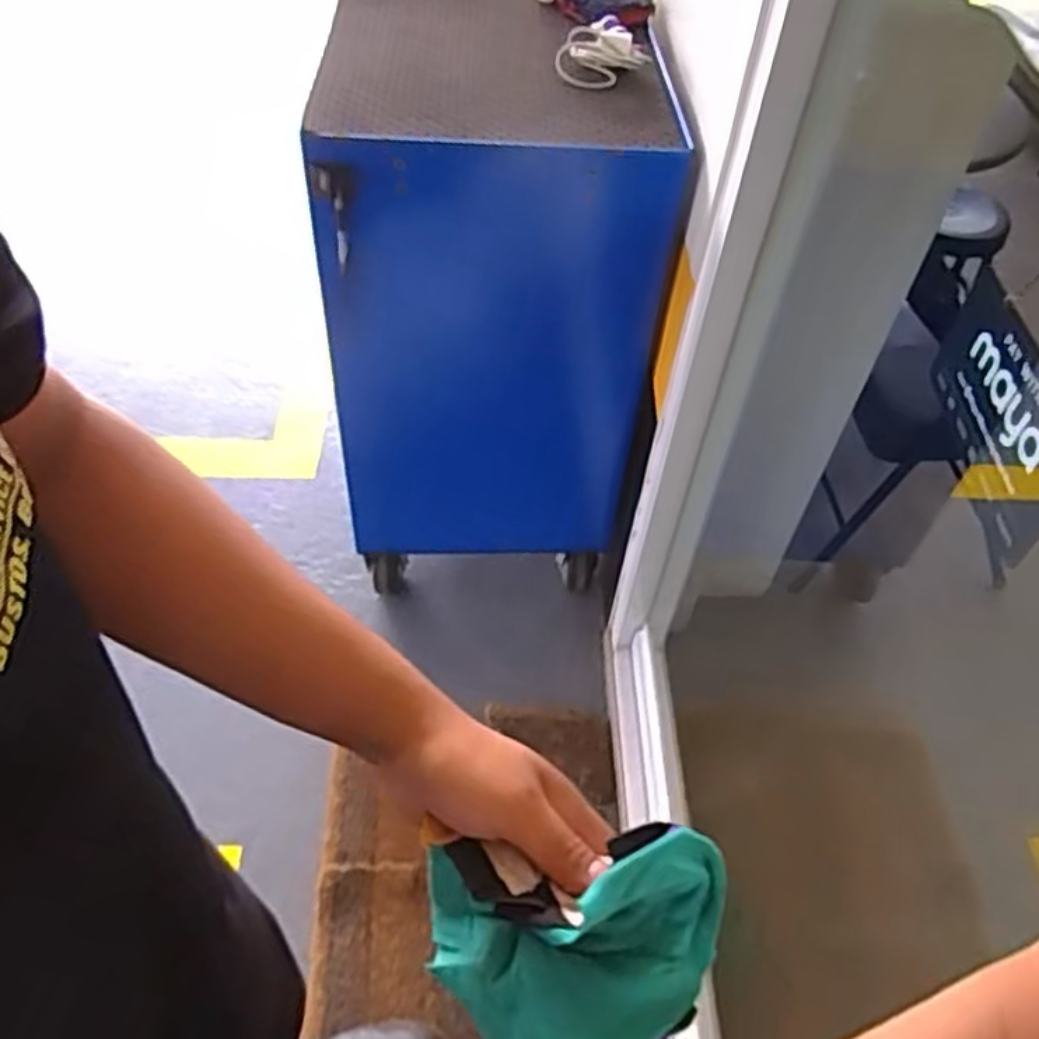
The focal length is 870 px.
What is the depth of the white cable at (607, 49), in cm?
121.0
